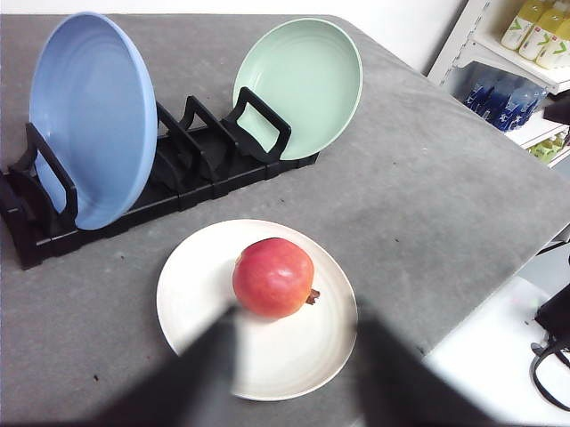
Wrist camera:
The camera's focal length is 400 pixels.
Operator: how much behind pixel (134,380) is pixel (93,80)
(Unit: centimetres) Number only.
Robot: 6.8
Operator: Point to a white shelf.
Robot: (511,54)
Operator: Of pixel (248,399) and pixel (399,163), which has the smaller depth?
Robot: pixel (248,399)
